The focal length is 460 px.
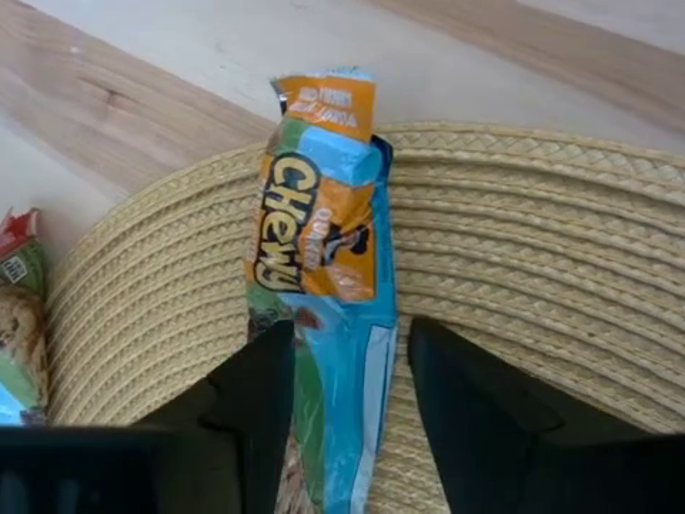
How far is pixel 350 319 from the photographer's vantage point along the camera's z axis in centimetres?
9.9

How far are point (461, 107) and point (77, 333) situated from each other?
140 millimetres

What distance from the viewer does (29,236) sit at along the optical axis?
0.14m

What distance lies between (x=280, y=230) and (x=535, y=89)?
0.06m

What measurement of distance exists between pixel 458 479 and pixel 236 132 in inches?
3.86

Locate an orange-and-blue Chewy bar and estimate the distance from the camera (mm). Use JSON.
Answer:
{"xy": [318, 243], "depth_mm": 95}

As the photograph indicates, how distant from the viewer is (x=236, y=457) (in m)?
0.06

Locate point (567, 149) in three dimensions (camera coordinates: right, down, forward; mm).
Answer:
(46, -22, 97)

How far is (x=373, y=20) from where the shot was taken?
0.11m

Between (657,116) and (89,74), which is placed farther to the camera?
(89,74)

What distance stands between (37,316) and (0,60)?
3.59 inches

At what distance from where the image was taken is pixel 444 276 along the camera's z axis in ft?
0.36

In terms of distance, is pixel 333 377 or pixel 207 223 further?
pixel 207 223

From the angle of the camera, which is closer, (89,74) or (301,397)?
(301,397)

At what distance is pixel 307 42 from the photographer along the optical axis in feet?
0.38

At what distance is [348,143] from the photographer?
3.62 inches

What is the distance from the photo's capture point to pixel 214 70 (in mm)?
126

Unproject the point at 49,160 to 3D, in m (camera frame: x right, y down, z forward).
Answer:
(-0.100, -0.033, 0.151)
